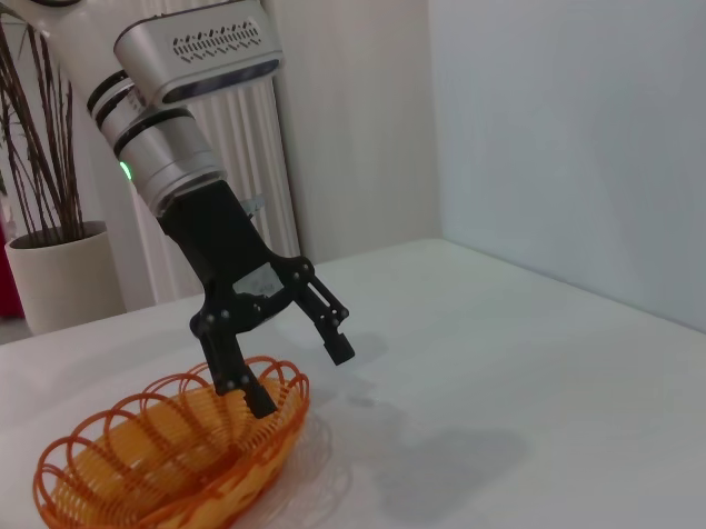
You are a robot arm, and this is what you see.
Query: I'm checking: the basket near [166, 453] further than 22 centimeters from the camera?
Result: Yes
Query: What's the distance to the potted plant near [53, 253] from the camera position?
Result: Approx. 192.3 centimeters
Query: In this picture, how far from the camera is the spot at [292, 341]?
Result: Approx. 60.0 centimeters
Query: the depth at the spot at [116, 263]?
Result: Approx. 202.6 centimeters
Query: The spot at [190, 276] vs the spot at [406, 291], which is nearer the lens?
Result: The spot at [406, 291]
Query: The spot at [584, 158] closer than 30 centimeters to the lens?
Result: No
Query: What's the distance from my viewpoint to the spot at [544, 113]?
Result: Approx. 63.4 centimeters
